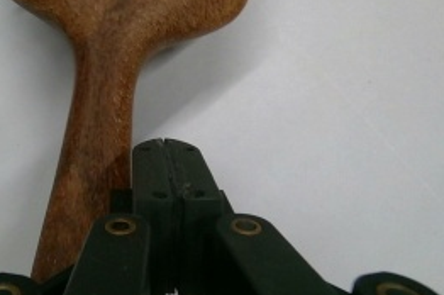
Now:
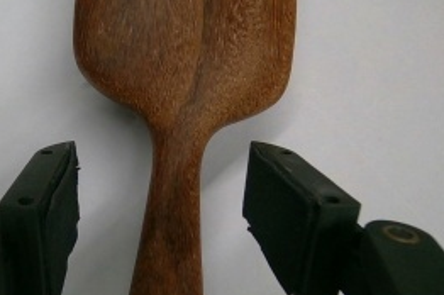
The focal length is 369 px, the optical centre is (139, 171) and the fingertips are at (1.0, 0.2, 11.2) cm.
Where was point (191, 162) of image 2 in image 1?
[117, 81]
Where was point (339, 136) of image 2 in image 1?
[321, 76]
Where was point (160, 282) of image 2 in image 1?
[71, 228]
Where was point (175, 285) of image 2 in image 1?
[89, 233]
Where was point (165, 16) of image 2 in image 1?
out of view
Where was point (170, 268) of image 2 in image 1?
[84, 212]
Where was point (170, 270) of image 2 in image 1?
[84, 214]
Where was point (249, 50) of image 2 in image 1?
out of view
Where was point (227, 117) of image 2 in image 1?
[167, 29]
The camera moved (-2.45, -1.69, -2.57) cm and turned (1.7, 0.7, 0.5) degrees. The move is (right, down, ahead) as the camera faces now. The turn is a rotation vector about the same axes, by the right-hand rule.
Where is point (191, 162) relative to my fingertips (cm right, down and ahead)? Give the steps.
In image 1: (117, 81)
Lens distortion: small
With the camera's turn undone = (117, 81) rotated by (-1.7, -0.7, -0.5) degrees = (112, 93)
Shift in x = 112 − 191 = -79 px
Pixels from centre = 112 − 139 = -27 px
Depth = (focal length × move right − pixels from centre × move ahead) ÷ shift = (369 × (-2.45) − (-27) × (-2.57)) ÷ (-79) = (-904.05 − 69.39) ÷ (-79) = -973.44 ÷ (-79) = 12.3 cm
Right of the camera = (x − centre x) × depth ÷ focal length = (191 − 139) × 12.3 ÷ 369 = 1.7 cm
Down from the camera = (y − centre y) × depth ÷ focal length = (162 − 171) × 12.3 ÷ 369 = -0.3 cm
Offset = (right, down, depth) − fingertips = (1.7, -0.3, 12.3) − (1.0, 0.2, 11.2) = (0.7, -0.5, 1.1) cm
Between the fingers? maybe
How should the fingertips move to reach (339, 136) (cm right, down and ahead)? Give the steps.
In image 1: (321, 76)
Lens distortion: small
With the camera's turn undone = (321, 76) rotated by (-1.7, -0.7, -0.5) degrees = (313, 87)
Shift in y = 87 − 136 = -49 px
Pixels from centre = 87 − 171 = -84 px
Depth = (focal length × move down − pixels from centre × move ahead) ÷ shift = (369 × (-1.69) − (-84) × (-2.57)) ÷ (-49) = (-623.61 − 215.88) ÷ (-49) = -839.49 ÷ (-49) = 17.1 cm
Right of the camera = (x − centre x) × depth ÷ focal length = (339 − 139) × 17.1 ÷ 369 = 9.3 cm
Down from the camera = (y − centre y) × depth ÷ focal length = (136 − 171) × 17.1 ÷ 369 = -1.6 cm
Offset = (right, down, depth) − fingertips = (9.3, -1.6, 17.1) − (1.0, 0.2, 11.2) = (8.3, -1.8, 5.9) cm
Between the fingers? no
